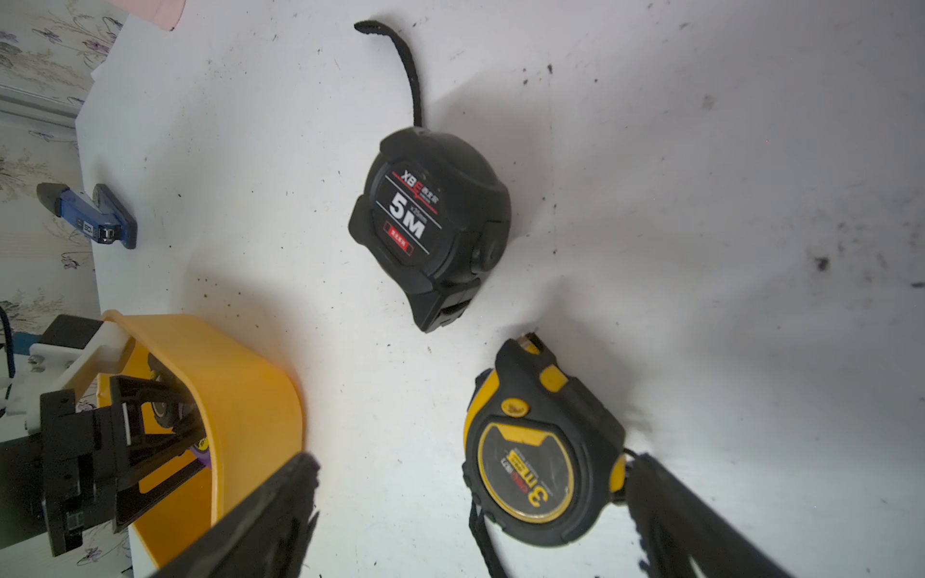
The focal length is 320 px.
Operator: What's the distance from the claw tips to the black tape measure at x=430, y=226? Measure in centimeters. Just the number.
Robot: 8.4
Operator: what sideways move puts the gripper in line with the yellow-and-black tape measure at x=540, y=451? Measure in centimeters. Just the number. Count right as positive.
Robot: +2.8
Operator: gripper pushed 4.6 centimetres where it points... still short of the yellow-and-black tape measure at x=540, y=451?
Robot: nope
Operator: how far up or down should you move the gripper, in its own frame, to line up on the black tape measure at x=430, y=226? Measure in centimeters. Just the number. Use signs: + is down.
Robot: -5.0
